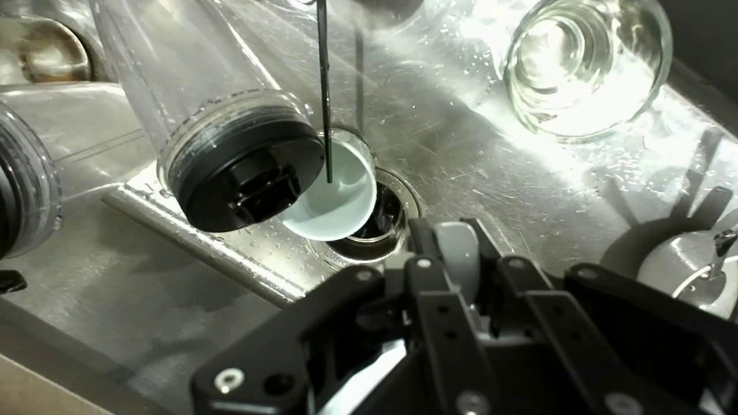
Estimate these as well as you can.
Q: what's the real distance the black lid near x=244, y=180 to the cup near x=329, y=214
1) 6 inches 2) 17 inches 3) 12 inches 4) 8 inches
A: 1)
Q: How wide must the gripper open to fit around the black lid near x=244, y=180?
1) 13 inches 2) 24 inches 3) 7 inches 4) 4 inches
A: 4)
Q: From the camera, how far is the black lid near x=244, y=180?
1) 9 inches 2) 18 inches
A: 1)
